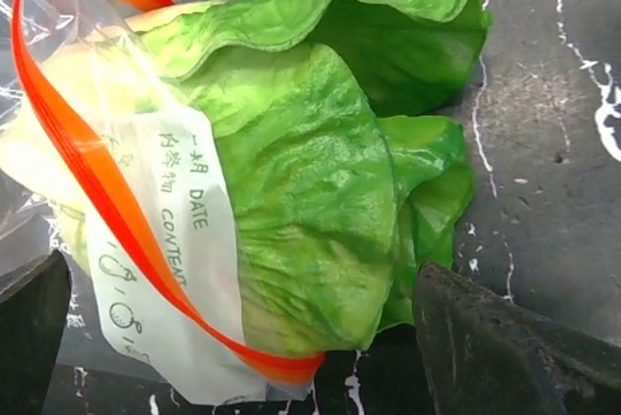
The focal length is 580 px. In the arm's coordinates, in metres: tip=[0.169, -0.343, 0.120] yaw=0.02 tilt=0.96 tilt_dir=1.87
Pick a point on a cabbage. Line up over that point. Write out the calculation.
Cabbage: pixel (315, 63)
Where the gripper would land: (258, 272)
Gap right in the image ~ 0.020 m
Gap up in the image ~ 0.055 m
Image right, in the arm's axes = (cos(yaw), sin(yaw)) = (cos(0.02), sin(0.02)) = (1.000, 0.020)
Image up, in the arm's axes = (-sin(yaw), cos(yaw)) = (-0.020, 1.000)
Move = gap right * image right + gap up * image up = 0.020 * (1.000, 0.020) + 0.055 * (-0.020, 1.000) = (0.019, 0.055) m
New position = tip + move = (0.169, -0.343) + (0.019, 0.055) = (0.188, -0.288) m
Distance to move = sqrt(0.019**2 + 0.055**2) = 0.058 m
Lined up before moving (within 0.02 m)? 0.058 >= 0.02, so no
